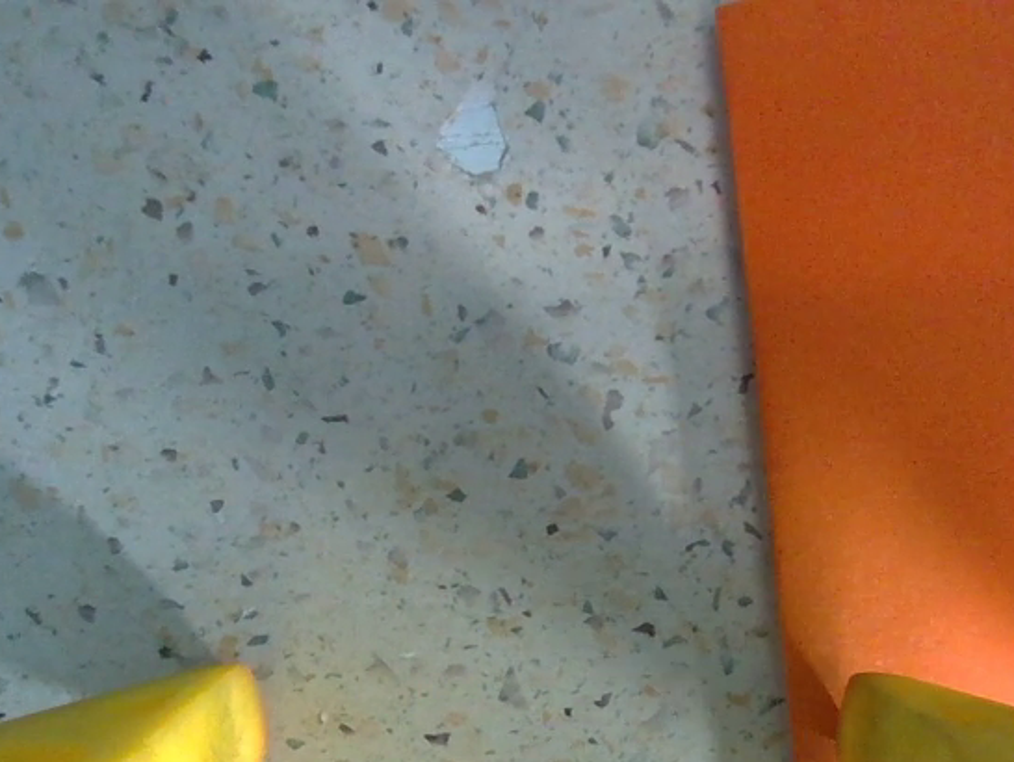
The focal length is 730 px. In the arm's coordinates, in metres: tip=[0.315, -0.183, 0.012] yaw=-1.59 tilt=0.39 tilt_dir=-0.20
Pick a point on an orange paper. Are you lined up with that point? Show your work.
Orange paper: at (931, 147)
Spot straight below the gripper: (545, 702)
Error right in the picture: about 0.048 m
Error up in the picture: about 0.072 m
Picture right, in the arm's axes = (cos(yaw), sin(yaw)) = (cos(-1.59), sin(-1.59)) = (-0.019, -1.000)
Picture up, in the arm's axes = (-sin(yaw), cos(yaw)) = (1.000, -0.019)
Move = error right * picture right + error up * picture up = 0.048 * (-0.019, -1.000) + 0.072 * (1.000, -0.019) = (0.071, -0.049) m
New position = tip + move = (0.315, -0.183) + (0.071, -0.049) = (0.386, -0.232) m
Distance to move = sqrt(0.071^2 + (-0.049)^2) = 0.086 m
Lined up (within 0.02 m)? 0.086 >= 0.02, so no
